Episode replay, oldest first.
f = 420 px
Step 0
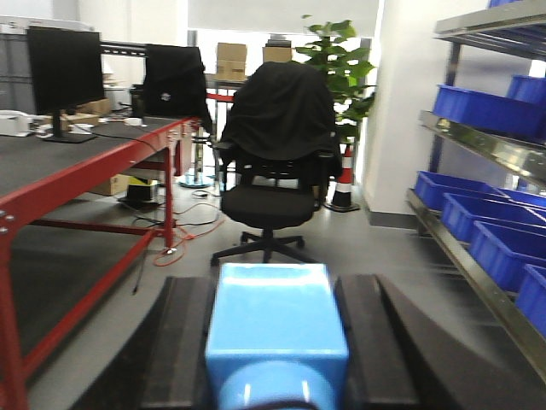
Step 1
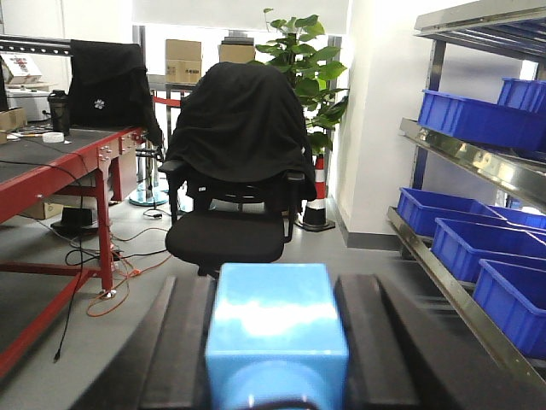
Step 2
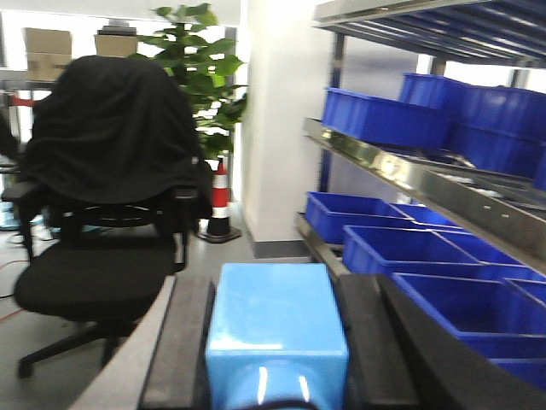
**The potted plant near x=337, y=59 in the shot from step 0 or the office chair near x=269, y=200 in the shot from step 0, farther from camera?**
The potted plant

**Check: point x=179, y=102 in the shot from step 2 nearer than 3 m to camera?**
Yes

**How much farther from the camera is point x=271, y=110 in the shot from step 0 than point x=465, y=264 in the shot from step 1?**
0.69 m

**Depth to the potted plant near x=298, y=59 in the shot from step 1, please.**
Around 2.88 m

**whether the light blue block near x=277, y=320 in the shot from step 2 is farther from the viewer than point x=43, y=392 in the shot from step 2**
No

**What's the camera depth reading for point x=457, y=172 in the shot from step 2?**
Around 1.32 m

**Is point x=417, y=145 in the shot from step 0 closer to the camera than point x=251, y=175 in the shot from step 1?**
No

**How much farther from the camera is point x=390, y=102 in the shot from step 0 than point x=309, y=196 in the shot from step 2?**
0.53 m

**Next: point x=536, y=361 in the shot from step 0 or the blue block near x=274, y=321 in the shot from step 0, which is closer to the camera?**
The blue block near x=274, y=321 in the shot from step 0

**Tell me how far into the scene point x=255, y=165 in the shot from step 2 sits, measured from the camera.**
Around 2.54 m

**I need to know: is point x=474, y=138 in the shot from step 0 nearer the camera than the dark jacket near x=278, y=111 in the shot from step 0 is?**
Yes

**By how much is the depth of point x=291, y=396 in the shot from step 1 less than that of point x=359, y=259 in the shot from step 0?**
2.43 m

